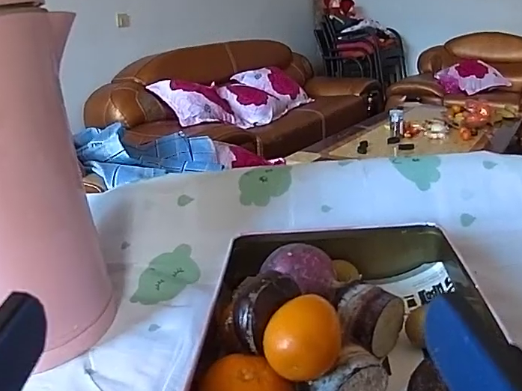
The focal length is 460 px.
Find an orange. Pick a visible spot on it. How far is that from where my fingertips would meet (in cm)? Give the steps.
Where the fingertips would meet: pixel (233, 284), depth ≈ 13.1 cm
Orange: pixel (303, 337), depth ≈ 18.8 cm
Forward = object depth − fingertip depth = 18.8 − 13.1 = 5.7 cm
Right of the fingertips ≈ 3.0 cm
Down from the fingertips ≈ 4.0 cm
Total distance = √(forward² + right² + down²) = √(5.7² + 3.0² + 4.0²) = 7.6 cm
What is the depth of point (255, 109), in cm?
271.2
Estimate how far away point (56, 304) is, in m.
0.264
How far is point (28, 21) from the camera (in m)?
0.239
